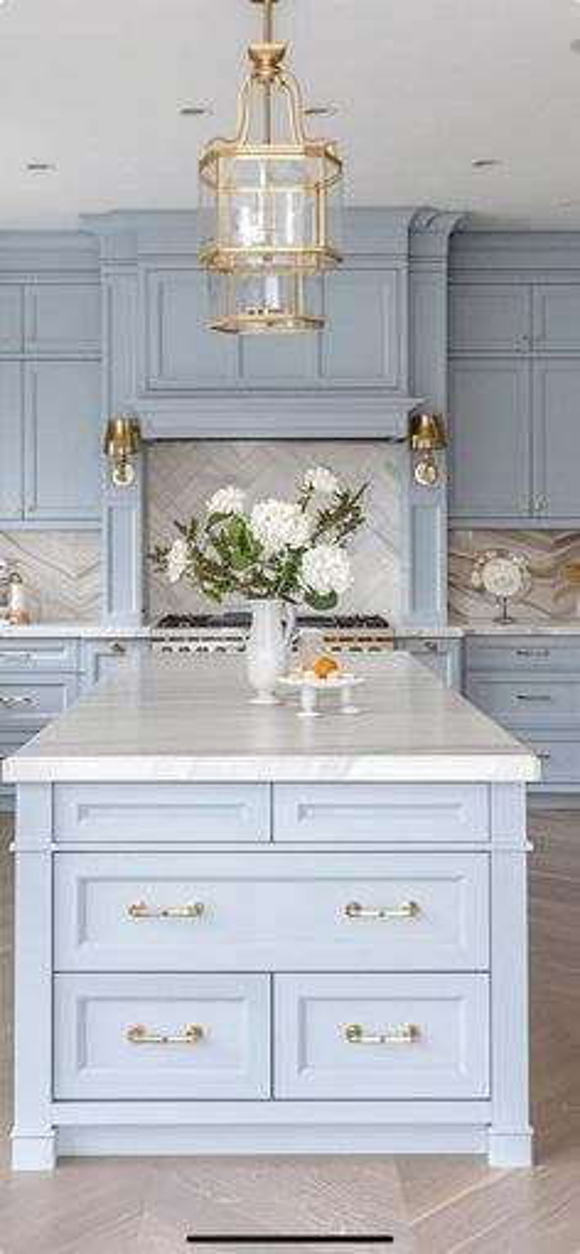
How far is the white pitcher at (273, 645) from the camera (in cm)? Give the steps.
Edge pixels: (273, 599), (264, 705)
Actual size: about 25.0 cm
Apparent size = sqrt((273 - 264)^2 + (705 - 599)^2) = 106 px
Focal length: about 1580 px
Depth = focal length * actual size / apparent size = 1580 * 25.0 / 106 = 372.6 cm
